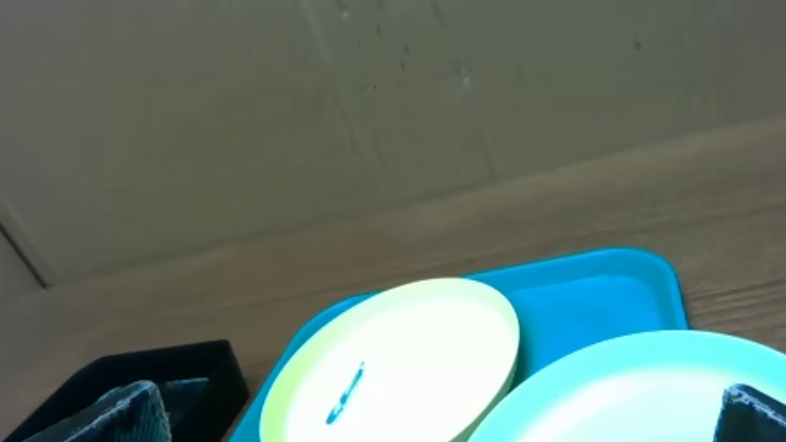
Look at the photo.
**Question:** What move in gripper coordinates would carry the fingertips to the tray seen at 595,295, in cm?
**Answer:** right 11 centimetres, down 15 centimetres, forward 26 centimetres

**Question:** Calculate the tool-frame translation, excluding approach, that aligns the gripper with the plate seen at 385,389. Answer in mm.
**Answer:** left 37 millimetres, down 205 millimetres

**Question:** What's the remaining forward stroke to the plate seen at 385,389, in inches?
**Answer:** 9 inches

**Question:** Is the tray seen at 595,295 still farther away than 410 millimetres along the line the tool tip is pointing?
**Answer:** nope

